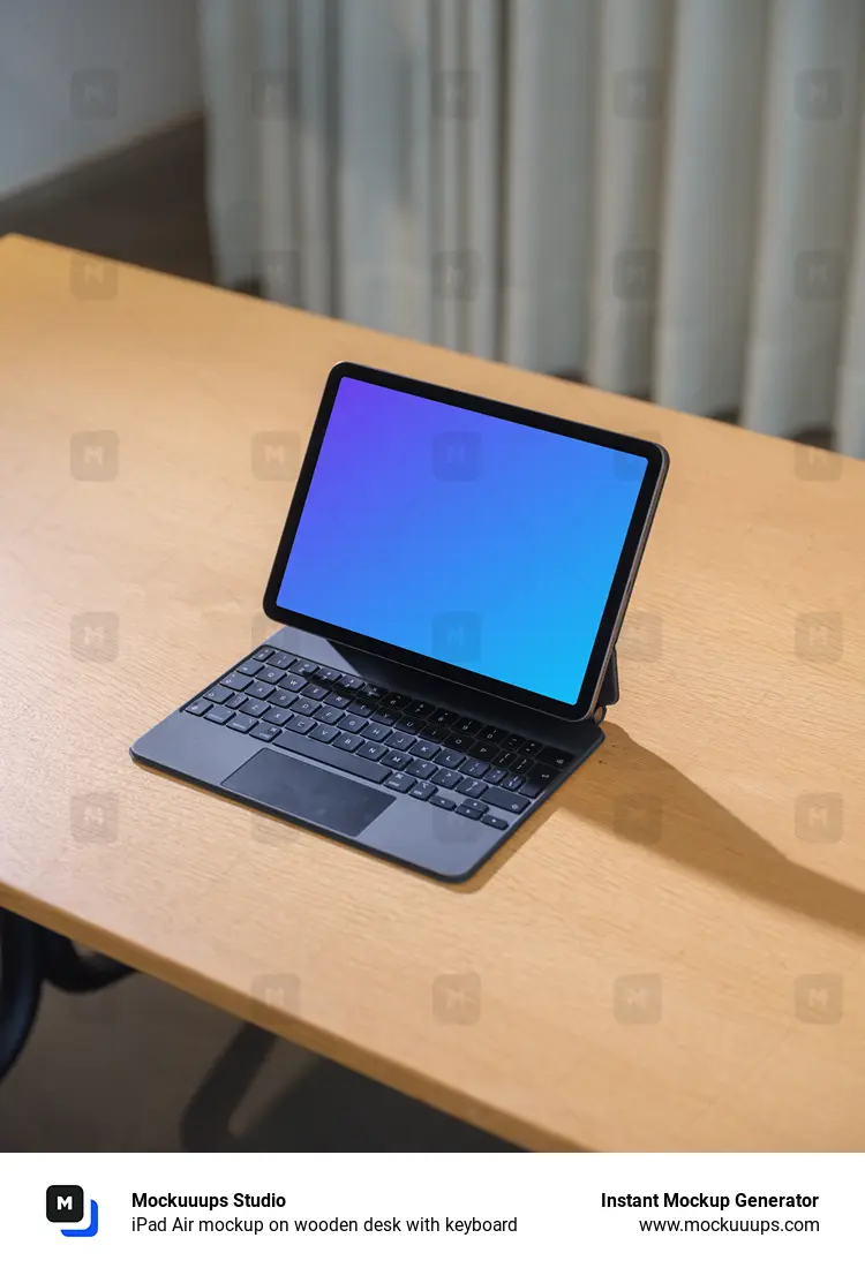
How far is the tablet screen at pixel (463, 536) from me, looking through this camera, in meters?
1.587 meters.
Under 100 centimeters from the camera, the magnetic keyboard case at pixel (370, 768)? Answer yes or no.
No.
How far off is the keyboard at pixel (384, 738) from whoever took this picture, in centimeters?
155.6 centimeters.
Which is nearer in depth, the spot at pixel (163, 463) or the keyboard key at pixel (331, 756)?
The keyboard key at pixel (331, 756).
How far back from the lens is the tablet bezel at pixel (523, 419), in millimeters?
1566 millimeters.
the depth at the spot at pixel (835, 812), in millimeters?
1503 millimeters.
